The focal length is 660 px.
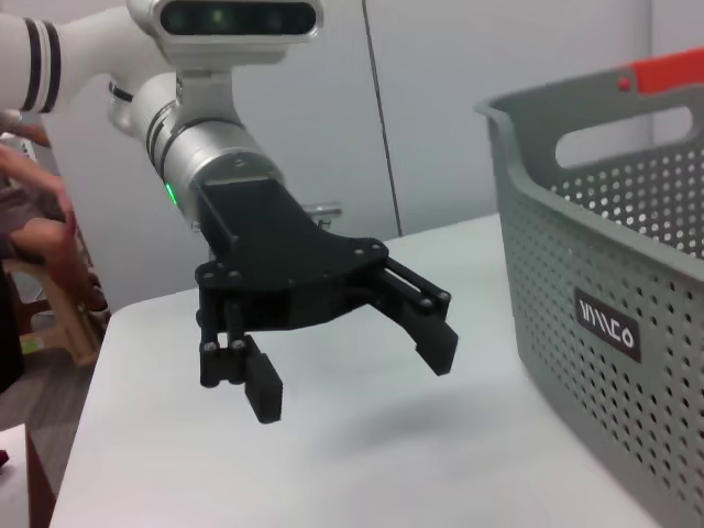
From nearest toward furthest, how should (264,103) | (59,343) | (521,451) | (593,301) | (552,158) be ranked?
(593,301)
(521,451)
(552,158)
(264,103)
(59,343)

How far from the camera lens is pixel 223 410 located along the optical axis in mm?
516

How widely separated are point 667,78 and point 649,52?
1.253 feet

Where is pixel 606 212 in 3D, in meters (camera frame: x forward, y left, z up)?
(0.513, -0.189, 0.042)

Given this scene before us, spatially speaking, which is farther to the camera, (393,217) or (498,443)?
(393,217)

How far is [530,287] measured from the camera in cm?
42.2

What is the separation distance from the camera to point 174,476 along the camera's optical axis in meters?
0.452

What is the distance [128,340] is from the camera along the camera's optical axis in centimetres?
66.9

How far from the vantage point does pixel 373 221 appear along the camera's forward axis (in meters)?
0.847

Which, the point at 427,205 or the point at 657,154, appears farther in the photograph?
the point at 427,205

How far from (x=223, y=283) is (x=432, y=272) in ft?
1.319

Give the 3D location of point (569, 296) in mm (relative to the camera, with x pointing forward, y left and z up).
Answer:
(368, -116, -16)

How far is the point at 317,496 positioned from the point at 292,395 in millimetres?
121

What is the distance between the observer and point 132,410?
0.542 metres

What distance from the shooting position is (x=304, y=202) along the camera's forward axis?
829 mm

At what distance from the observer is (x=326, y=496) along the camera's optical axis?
40.5 cm

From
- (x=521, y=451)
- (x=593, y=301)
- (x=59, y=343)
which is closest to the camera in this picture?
(x=593, y=301)

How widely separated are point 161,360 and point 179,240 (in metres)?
0.248

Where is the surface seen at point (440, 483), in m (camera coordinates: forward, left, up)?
(0.397, -0.048, -0.128)

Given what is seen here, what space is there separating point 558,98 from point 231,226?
0.852 ft

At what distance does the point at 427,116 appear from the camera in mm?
807

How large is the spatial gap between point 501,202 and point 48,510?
79.4 cm

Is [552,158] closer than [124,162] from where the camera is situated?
Yes
